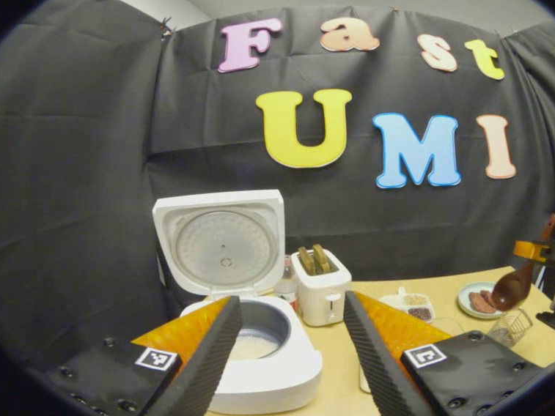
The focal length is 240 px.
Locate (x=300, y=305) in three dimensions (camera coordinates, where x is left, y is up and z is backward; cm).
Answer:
(-6.3, -33.0, -63.6)

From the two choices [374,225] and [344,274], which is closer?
[344,274]

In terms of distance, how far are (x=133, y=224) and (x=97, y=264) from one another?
27.1 centimetres

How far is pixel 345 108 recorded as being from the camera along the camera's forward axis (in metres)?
0.793

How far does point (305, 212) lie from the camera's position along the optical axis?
89.7 centimetres

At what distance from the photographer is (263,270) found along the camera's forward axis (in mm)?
530

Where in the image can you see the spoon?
[513,285]

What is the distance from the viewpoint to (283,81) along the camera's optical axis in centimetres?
83.6

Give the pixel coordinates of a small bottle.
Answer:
(287, 282)

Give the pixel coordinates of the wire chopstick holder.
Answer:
[509,327]

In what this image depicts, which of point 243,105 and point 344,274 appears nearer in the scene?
point 344,274

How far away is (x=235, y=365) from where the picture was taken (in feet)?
0.976

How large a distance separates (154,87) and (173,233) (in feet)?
3.282

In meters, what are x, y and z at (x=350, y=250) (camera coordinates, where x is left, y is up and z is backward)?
(-0.291, -0.194, -0.889)

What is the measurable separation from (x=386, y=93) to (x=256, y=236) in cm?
77.7

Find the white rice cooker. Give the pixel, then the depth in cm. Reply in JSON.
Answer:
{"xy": [260, 362], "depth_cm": 30.5}

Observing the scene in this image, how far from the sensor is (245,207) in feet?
1.481

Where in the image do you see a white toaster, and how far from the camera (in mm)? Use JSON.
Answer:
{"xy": [321, 288], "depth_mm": 554}

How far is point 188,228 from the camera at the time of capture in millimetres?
455

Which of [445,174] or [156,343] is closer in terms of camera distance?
[156,343]

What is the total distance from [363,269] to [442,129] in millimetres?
732

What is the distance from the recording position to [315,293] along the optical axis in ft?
1.844
